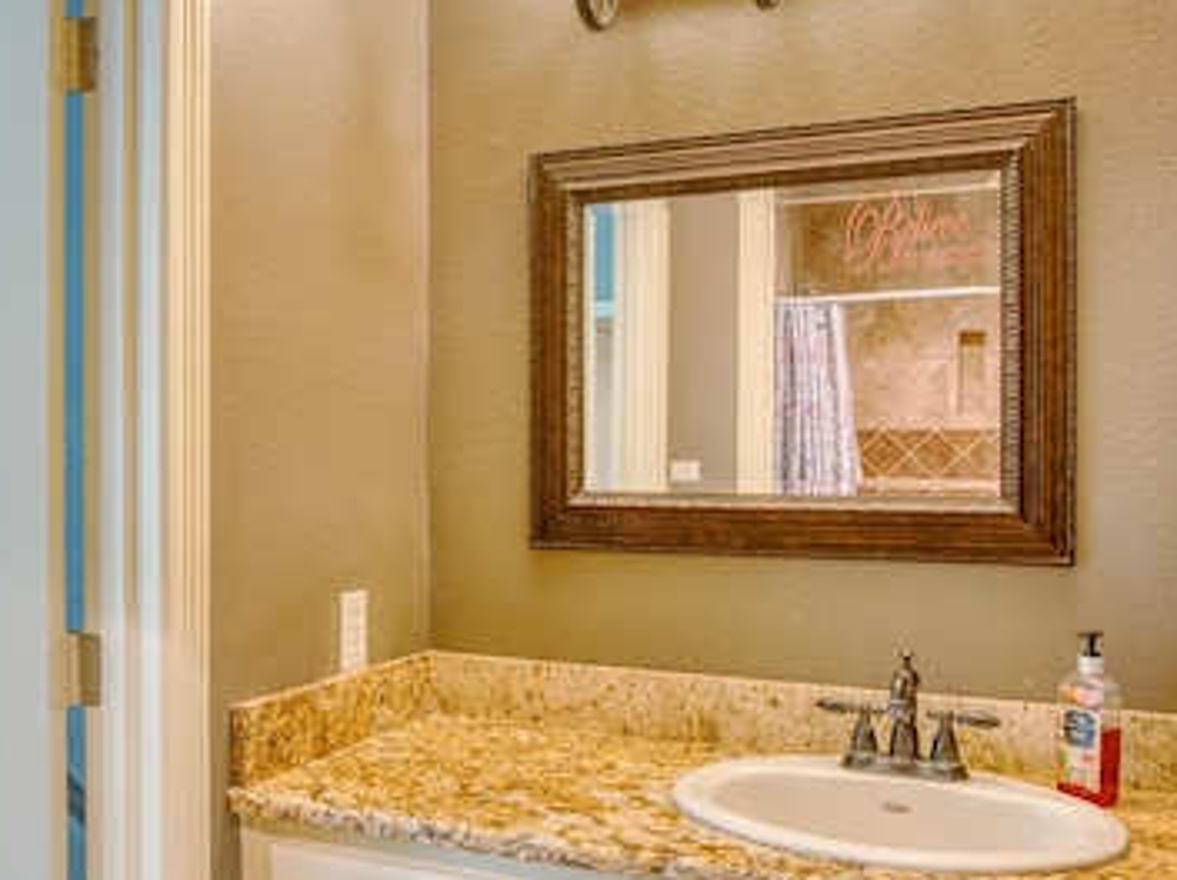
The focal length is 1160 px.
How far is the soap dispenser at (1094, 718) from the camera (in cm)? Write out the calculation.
Edges: (1092, 629), (1090, 802)
True size ≈ 21.9 cm
Apparent size = √((1092 − 1090)² + (802 − 629)²) = 173 px
Depth = focal length × true size ÷ apparent size = 1160 × 21.9 ÷ 173 = 146.8 cm
